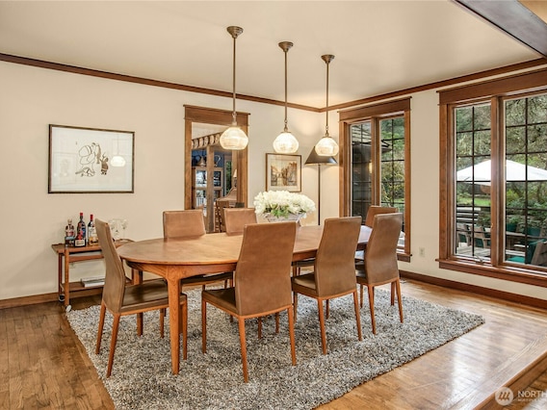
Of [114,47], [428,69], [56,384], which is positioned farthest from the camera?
[428,69]

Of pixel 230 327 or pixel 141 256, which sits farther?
pixel 230 327

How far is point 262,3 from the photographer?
266 centimetres

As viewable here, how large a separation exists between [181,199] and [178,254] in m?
2.28

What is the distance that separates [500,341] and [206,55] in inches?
137

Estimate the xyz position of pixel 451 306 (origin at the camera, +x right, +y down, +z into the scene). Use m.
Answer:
(1.74, 1.00, 3.81)

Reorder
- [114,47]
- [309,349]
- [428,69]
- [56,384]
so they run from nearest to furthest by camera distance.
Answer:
[56,384] < [309,349] < [114,47] < [428,69]

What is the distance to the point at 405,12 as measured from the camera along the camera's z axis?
2.77 m

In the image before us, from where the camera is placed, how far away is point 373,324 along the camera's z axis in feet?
10.0

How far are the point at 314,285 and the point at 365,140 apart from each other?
3.36 m

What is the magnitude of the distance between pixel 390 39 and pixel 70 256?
3.62m

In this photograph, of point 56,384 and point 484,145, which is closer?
point 56,384

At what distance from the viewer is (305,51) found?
357 cm

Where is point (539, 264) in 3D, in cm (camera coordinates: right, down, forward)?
(271, 60, 396)

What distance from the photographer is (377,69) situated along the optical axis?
4147 mm

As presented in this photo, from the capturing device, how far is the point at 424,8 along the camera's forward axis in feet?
8.85

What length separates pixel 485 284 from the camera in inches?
168

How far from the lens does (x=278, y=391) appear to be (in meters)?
2.20

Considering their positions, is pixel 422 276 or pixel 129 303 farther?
pixel 422 276

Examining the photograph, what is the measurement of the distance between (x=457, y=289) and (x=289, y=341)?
254 cm

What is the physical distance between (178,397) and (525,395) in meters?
2.08

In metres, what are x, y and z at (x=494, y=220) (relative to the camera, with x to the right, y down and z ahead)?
(2.40, 0.17, 4.22)

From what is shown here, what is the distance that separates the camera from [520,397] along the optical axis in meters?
2.35
